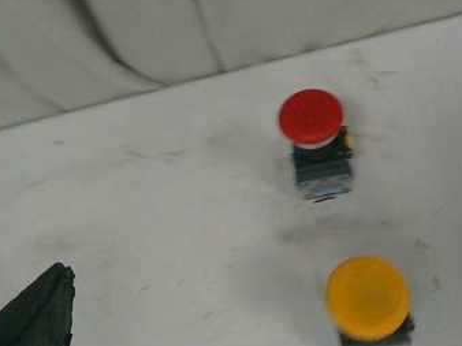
Reaching the yellow button located at (365, 298) means the fingers travel 54 mm right, 114 mm down and 102 mm forward.
